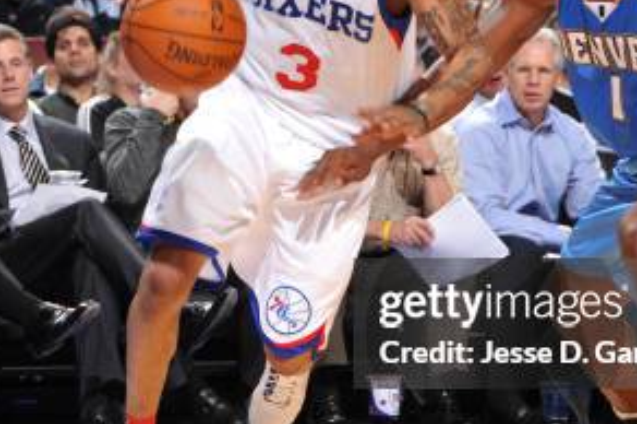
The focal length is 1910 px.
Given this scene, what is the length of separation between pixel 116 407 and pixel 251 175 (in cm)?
255

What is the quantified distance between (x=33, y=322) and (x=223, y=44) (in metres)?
2.64

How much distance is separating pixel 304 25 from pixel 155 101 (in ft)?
9.02

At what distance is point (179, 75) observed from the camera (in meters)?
4.85

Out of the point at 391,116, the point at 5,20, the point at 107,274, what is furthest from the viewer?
the point at 5,20

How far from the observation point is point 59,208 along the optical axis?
24.8ft

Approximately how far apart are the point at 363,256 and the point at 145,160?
1000mm

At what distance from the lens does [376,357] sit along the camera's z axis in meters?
7.98

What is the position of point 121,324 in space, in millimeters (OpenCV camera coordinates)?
(-775, 441, 7471)

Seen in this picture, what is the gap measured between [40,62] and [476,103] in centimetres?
254

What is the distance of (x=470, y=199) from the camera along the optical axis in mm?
8264

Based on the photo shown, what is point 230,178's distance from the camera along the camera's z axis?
510 cm

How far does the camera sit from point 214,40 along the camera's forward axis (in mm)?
4826

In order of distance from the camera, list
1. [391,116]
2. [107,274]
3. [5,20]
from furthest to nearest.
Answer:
1. [5,20]
2. [107,274]
3. [391,116]

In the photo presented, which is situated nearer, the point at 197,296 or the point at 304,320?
the point at 304,320

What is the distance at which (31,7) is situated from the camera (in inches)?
408

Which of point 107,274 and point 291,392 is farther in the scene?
point 107,274

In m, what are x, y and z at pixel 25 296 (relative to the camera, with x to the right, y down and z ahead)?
(-1.11, 0.32, 7.19)

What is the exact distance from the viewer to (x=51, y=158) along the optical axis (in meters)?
7.91

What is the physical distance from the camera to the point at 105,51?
28.4ft

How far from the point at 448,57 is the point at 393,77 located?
209 mm

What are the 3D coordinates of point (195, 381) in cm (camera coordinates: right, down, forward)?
(-51, 70, 790)

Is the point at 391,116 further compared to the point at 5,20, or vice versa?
the point at 5,20
